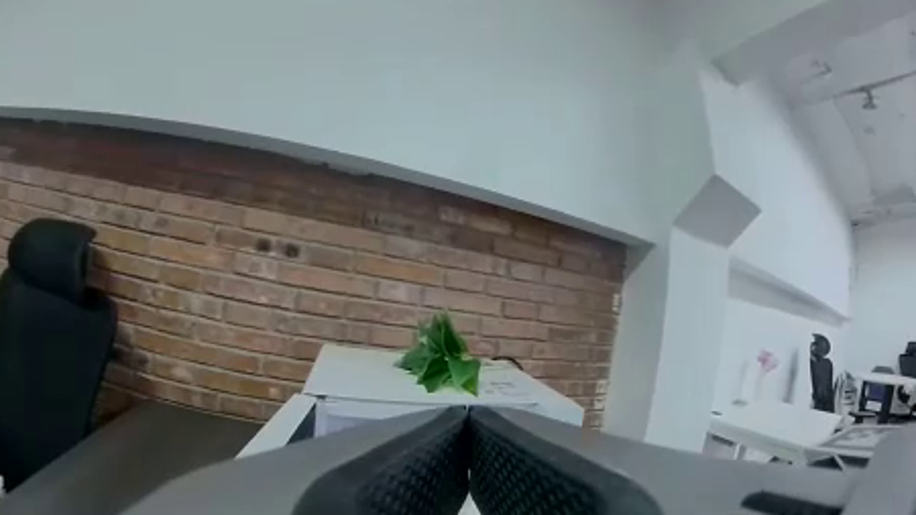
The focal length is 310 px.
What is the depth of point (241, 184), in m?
0.64
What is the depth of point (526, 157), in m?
0.76
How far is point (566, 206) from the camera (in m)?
0.80
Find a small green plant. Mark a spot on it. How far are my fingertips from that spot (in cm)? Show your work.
Where the fingertips would meet: at (489, 402), depth ≈ 11.0 cm
Small green plant: at (442, 353), depth ≈ 48.5 cm
Forward = object depth - fingertip depth = 48.5 - 11.0 = 37.5 cm
Right of the fingertips ≈ -5.0 cm
Down from the fingertips ≈ 9.6 cm
Distance = √(forward² + right² + down²) = √(37.5² + (-5.0)² + 9.6²) = 39.0 cm
